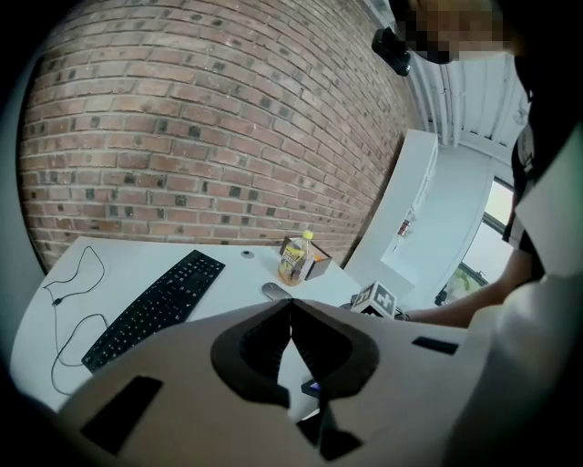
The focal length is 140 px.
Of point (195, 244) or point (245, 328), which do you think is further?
point (195, 244)

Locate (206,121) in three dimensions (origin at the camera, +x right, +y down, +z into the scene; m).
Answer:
(-0.271, -0.353, 0.327)

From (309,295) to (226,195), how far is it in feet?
1.594

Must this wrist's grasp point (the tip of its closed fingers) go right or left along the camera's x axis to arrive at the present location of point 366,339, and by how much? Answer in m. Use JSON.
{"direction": "right", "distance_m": 0.027}

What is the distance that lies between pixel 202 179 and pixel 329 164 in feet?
1.964

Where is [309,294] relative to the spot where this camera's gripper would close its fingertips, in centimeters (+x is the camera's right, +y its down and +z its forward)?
(5.7, 17.2, 36.3)

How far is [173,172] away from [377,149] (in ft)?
3.934

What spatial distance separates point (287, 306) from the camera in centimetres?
9.8

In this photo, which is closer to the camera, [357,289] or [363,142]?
[357,289]

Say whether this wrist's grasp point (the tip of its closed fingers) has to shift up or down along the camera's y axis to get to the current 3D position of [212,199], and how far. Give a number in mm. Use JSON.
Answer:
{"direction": "up", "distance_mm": 177}

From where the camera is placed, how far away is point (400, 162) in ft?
3.031

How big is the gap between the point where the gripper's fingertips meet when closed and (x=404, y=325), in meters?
0.078

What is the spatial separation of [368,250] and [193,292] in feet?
4.175

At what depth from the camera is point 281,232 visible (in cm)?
72.9

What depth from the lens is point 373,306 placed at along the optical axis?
207mm

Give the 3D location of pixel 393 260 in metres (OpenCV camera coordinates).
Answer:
(1.014, 0.279, 1.160)

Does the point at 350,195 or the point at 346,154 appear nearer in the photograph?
the point at 346,154

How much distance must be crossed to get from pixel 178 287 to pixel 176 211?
0.286 m

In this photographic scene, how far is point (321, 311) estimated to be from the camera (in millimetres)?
84

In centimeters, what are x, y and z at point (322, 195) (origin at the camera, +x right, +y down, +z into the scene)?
(18.1, -20.9, 76.0)

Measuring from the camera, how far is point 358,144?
0.709 metres

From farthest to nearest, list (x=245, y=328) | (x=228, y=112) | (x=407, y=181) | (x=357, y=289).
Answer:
(x=407, y=181) → (x=357, y=289) → (x=228, y=112) → (x=245, y=328)

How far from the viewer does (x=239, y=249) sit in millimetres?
579

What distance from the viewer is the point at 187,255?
1.255ft

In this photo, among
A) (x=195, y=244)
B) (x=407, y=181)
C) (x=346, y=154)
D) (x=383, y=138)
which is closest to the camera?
(x=195, y=244)

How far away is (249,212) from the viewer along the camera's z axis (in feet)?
1.898

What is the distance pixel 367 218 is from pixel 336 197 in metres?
0.598
